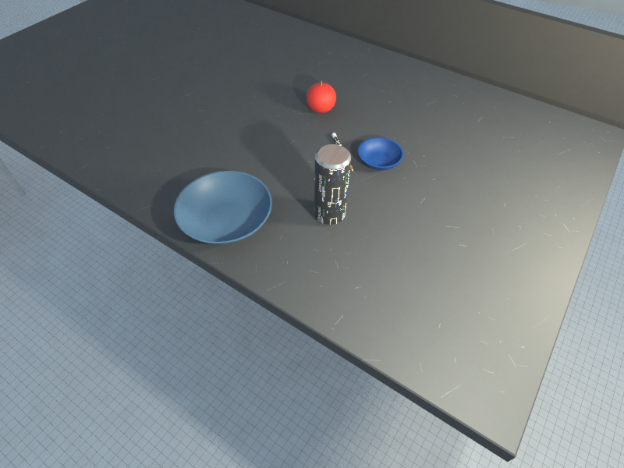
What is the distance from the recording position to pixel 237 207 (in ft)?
2.439

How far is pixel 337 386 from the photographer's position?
4.920ft

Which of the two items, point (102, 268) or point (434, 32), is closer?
point (434, 32)

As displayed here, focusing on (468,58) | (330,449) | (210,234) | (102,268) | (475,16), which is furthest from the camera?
(102,268)

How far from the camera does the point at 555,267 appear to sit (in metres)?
0.679

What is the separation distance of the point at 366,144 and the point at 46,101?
0.684 metres

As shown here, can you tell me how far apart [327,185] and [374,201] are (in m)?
0.140

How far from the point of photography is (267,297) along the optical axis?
0.641 m

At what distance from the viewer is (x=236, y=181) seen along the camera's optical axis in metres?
0.755

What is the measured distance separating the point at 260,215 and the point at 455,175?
366mm

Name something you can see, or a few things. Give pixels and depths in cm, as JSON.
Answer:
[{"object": "bowl", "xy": [381, 153], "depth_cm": 83.2}, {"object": "can", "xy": [331, 183], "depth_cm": 64.6}]

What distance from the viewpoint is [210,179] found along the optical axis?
2.459 feet

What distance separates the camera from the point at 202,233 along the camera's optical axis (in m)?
0.702

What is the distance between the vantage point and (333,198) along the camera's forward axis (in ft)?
2.202

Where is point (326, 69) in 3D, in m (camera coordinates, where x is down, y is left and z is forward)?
(-0.384, -0.034, 1.017)

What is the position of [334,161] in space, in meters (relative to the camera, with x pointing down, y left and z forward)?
(-0.105, -0.032, 0.627)

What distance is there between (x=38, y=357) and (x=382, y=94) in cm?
147.6

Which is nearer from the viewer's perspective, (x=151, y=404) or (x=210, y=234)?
(x=210, y=234)
